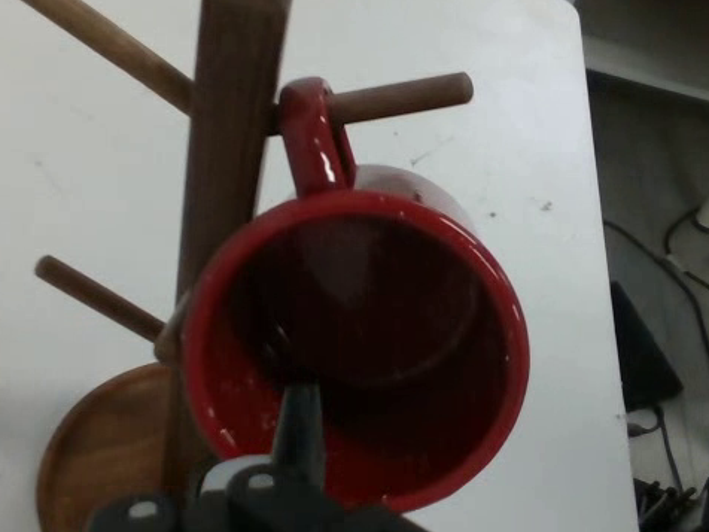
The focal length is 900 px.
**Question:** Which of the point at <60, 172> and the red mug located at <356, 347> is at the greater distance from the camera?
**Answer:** the point at <60, 172>

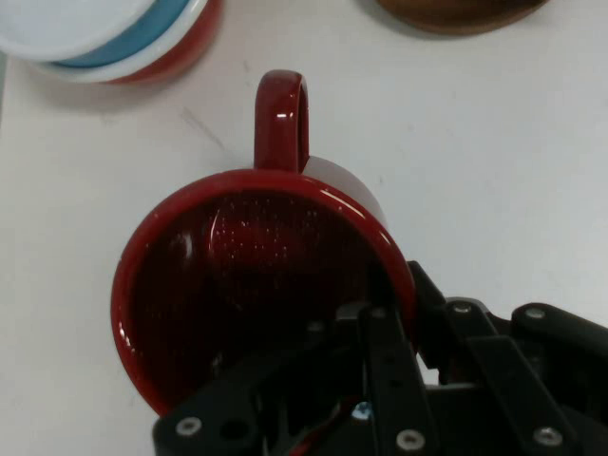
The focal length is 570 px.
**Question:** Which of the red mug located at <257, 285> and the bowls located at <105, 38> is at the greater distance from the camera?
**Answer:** the bowls

